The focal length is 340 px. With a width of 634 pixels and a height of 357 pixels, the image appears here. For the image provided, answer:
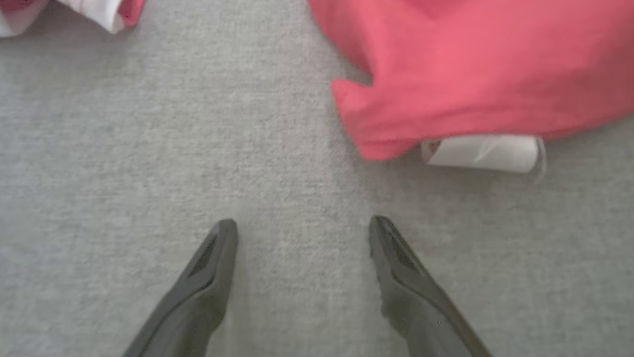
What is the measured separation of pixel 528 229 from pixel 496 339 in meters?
0.04

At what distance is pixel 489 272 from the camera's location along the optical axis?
0.10 meters

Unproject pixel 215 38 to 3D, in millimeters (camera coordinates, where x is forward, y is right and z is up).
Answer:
(141, -41, 57)

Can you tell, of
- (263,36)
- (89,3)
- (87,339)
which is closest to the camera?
(87,339)

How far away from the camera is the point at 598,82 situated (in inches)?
3.89

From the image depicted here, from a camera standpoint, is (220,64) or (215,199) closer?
(215,199)

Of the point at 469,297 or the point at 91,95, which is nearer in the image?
the point at 469,297

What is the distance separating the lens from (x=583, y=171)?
0.12 m

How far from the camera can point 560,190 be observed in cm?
11.2

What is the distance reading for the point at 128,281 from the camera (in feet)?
0.31

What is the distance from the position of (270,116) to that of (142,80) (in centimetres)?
5.3

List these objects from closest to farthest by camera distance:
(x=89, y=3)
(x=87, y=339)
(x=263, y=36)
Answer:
(x=87, y=339) < (x=89, y=3) < (x=263, y=36)

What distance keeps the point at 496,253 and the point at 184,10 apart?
0.15 metres

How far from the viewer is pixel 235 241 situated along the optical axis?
0.10 metres

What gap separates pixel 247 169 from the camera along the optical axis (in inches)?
4.41

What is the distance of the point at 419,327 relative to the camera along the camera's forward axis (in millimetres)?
73

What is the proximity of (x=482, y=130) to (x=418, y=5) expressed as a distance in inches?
2.21

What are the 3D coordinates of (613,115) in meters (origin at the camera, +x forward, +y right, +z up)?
(0.107, 0.091, 0.019)

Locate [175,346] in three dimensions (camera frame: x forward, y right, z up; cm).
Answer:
(6.3, -2.8, -3.3)

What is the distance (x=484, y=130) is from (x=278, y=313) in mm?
74

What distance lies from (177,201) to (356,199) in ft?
0.19

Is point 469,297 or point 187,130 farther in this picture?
point 187,130

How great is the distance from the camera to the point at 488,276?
0.327 feet
